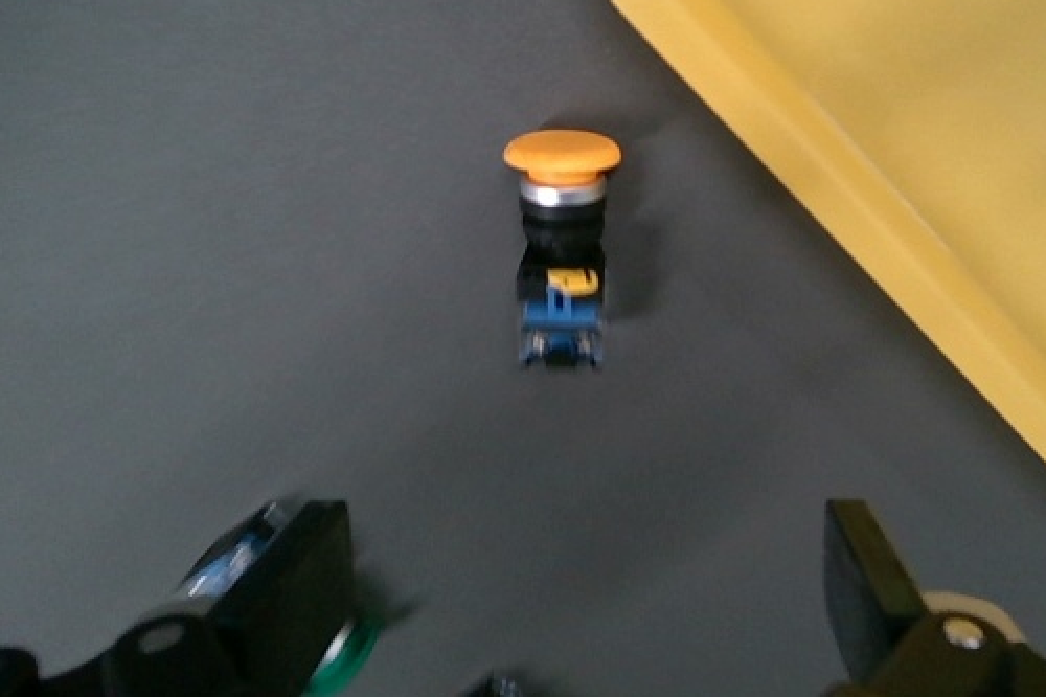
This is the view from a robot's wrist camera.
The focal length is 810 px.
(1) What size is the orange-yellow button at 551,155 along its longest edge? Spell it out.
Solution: Four centimetres.
